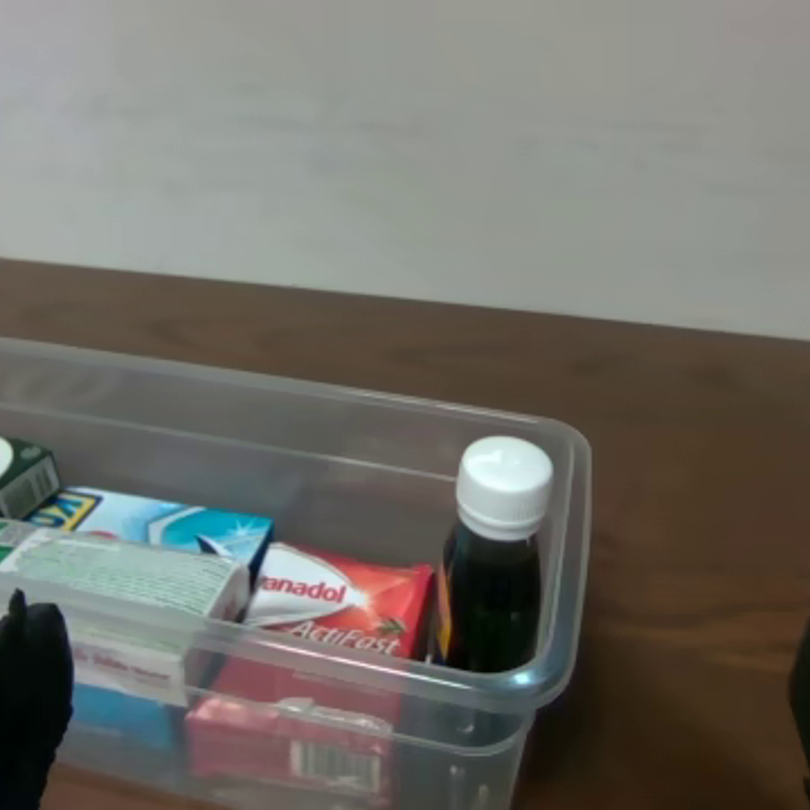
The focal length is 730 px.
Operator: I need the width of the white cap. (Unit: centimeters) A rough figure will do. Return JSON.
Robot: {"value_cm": 3}
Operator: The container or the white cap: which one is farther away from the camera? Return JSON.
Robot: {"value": "container"}
